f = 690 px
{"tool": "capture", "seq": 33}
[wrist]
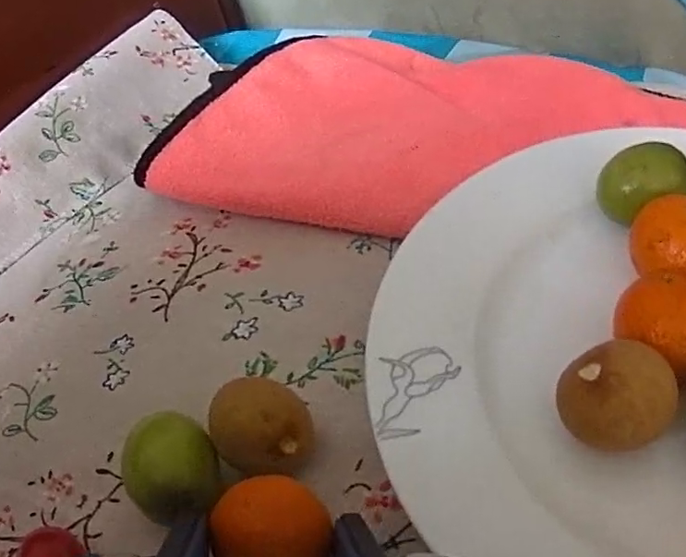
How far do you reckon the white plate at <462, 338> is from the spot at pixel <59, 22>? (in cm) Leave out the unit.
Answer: 30.0
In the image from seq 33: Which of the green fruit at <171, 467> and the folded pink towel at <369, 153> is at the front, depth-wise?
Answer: green fruit
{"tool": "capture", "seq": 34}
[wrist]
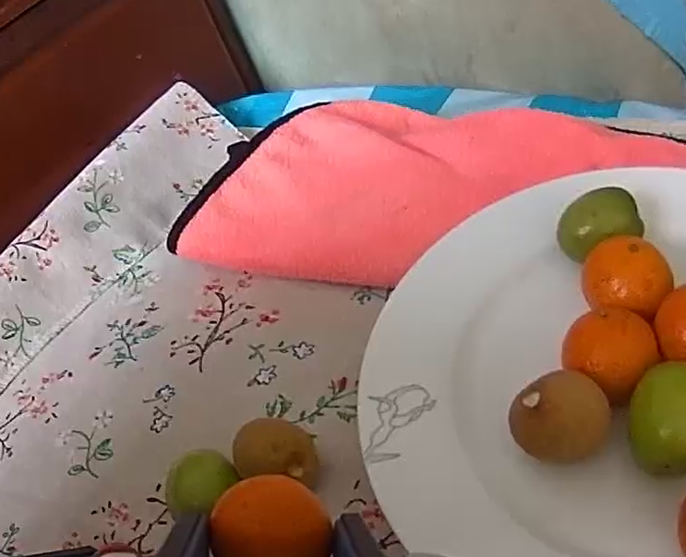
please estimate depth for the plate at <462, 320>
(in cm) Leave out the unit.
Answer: 25.5
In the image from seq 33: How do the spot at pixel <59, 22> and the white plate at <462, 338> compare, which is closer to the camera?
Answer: white plate at <462, 338>
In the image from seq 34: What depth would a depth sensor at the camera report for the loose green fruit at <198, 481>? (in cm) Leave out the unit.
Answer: 21.9
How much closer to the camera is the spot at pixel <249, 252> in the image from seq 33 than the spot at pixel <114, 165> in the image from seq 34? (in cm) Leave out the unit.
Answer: 14.2
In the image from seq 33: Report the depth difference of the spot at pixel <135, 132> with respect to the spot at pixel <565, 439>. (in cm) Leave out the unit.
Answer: 18.9
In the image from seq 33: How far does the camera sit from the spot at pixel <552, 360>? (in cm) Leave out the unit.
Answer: 19.2
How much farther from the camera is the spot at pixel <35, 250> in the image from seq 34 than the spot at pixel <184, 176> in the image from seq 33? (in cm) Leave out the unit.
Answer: 9.1
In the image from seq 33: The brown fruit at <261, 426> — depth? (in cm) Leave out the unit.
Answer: 17.4
